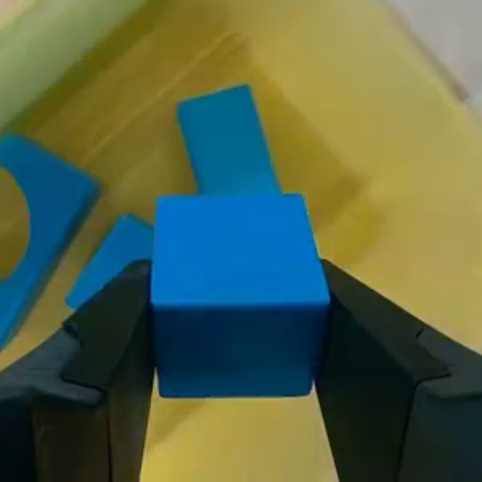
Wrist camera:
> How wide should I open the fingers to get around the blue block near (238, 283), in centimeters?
About 2.9 centimeters
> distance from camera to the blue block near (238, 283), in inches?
About 3.4 inches
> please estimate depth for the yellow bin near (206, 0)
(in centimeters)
About 17.2 centimeters
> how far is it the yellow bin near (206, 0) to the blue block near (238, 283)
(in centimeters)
About 11.7 centimeters
